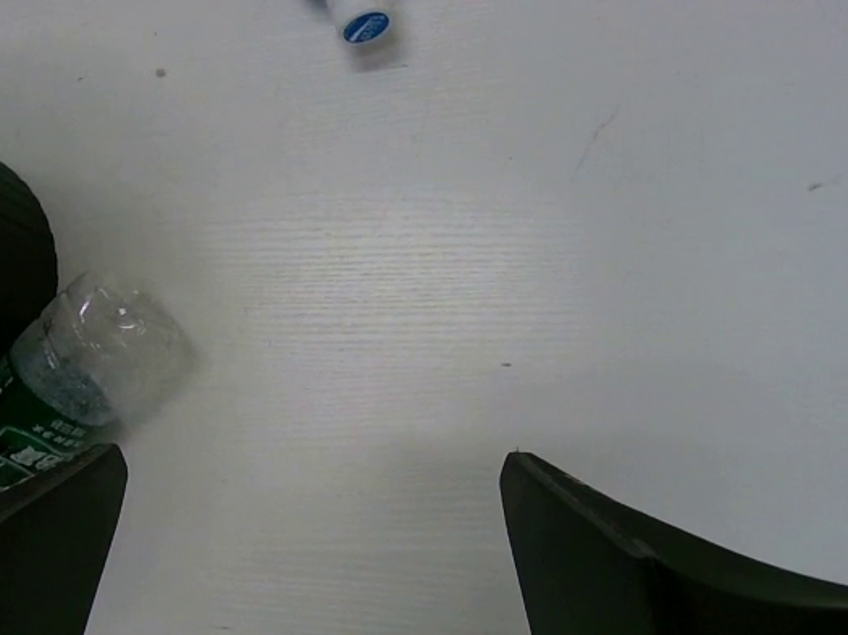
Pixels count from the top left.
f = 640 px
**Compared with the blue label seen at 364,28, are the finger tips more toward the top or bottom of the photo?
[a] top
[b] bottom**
[b] bottom

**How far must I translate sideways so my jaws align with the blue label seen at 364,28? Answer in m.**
Right 0.018 m.

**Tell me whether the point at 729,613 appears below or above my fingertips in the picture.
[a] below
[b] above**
[a] below

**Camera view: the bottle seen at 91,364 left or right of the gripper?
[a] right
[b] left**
[b] left

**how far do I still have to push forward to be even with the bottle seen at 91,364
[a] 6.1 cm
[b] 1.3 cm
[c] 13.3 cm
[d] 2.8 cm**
[c] 13.3 cm

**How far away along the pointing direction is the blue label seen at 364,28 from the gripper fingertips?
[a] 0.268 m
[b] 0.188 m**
[a] 0.268 m

